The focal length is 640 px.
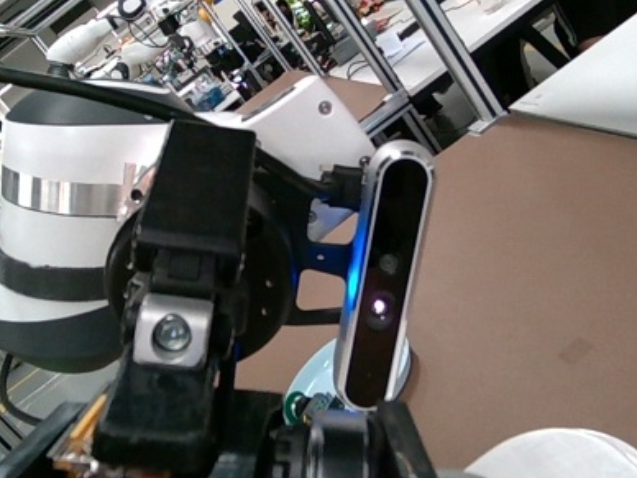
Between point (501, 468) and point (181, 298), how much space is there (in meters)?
0.291

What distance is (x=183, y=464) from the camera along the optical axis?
4.72 inches

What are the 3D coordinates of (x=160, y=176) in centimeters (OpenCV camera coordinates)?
(-3.8, -1.5, 15.0)

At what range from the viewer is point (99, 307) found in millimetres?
288

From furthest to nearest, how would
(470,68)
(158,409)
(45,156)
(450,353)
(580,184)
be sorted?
(470,68) > (580,184) > (450,353) > (45,156) > (158,409)

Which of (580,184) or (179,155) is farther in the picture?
(580,184)

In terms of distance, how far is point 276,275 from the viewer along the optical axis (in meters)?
0.225

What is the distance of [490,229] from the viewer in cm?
91.8

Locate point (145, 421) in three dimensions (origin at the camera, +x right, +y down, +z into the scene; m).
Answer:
(-0.033, 0.035, 0.121)

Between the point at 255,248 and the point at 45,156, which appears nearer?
the point at 255,248

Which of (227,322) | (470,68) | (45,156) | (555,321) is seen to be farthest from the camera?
(470,68)

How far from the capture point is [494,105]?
1212mm

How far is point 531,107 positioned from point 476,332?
0.588 meters

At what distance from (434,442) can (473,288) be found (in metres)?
0.239

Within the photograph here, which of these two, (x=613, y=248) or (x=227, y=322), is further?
(x=613, y=248)

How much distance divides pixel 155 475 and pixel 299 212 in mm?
118

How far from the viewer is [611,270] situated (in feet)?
2.292

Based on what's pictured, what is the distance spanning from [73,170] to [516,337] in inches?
21.90

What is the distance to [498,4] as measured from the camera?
2002mm

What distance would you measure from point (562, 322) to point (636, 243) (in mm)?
125

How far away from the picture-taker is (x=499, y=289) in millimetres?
788

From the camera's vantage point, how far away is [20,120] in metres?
0.265

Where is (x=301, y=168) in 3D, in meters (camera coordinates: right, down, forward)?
(-0.007, -0.026, 0.233)
